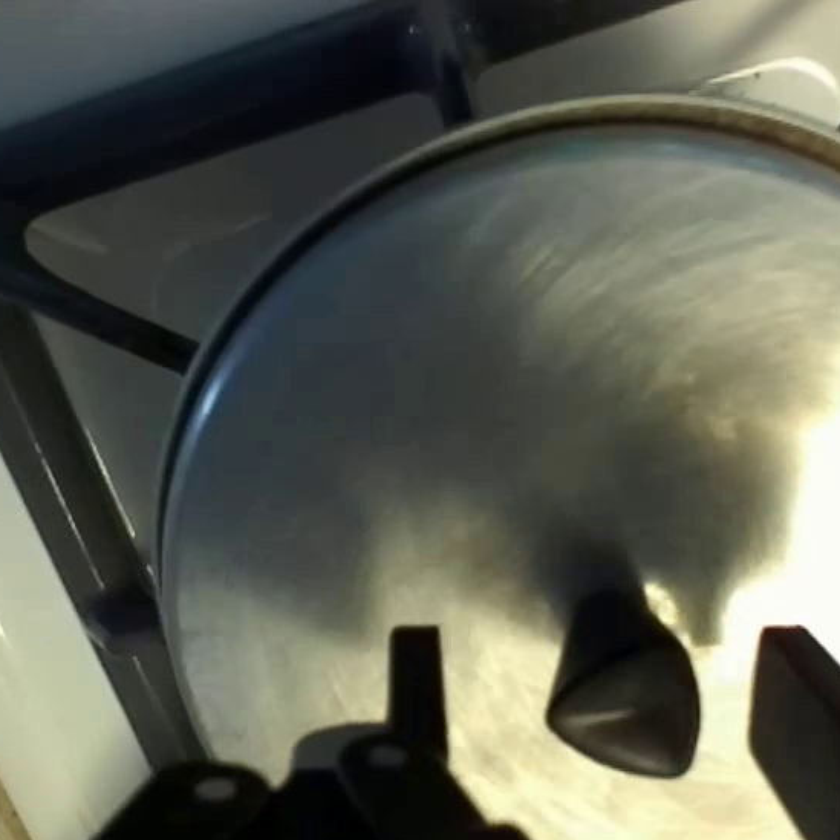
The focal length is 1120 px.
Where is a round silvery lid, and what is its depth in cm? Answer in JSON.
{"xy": [635, 357], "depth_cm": 17.1}
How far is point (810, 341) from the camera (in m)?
0.168
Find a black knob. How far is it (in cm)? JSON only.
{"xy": [621, 716], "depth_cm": 16.1}
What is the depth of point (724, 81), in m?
0.252
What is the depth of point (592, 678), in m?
0.163
